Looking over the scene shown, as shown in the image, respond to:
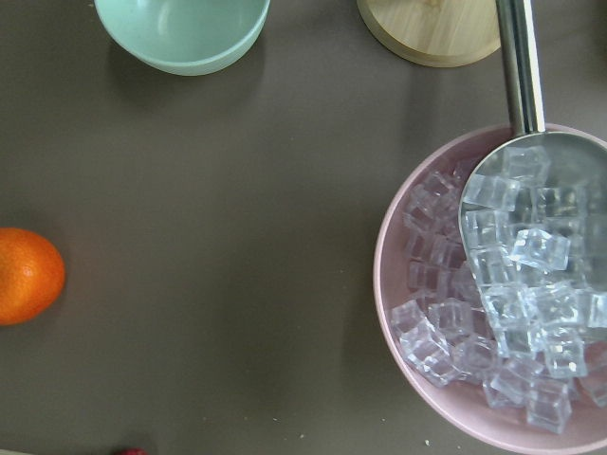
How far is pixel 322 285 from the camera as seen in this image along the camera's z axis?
0.36m

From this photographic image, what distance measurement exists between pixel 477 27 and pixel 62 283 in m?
0.41

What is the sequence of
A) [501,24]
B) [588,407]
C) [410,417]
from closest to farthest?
[501,24] < [588,407] < [410,417]

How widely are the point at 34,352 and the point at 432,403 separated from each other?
1.011ft

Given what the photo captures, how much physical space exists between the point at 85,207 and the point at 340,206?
0.21m

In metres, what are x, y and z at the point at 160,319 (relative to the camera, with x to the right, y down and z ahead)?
(-0.117, 0.076, 0.357)

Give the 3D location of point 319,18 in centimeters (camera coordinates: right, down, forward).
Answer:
(1.3, -18.5, 39.0)

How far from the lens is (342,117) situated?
1.243 ft

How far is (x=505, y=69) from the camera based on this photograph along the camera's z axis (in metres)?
0.26

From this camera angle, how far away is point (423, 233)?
32.8 centimetres

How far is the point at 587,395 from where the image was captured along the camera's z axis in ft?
0.93

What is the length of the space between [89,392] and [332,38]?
36.0 centimetres

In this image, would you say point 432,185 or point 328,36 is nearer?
point 432,185

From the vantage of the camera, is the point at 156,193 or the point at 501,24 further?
the point at 156,193

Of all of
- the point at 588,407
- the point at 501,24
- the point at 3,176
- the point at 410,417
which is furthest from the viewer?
the point at 3,176

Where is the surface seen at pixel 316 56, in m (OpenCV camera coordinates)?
(0.010, -0.149, 0.386)

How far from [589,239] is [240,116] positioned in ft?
0.91

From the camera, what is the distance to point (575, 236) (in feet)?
0.91

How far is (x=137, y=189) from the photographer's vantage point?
0.37 meters

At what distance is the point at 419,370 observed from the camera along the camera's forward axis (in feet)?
0.95

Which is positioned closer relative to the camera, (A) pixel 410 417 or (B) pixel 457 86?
(A) pixel 410 417

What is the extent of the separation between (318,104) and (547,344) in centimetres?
25.1

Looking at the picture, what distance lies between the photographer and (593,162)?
265 millimetres
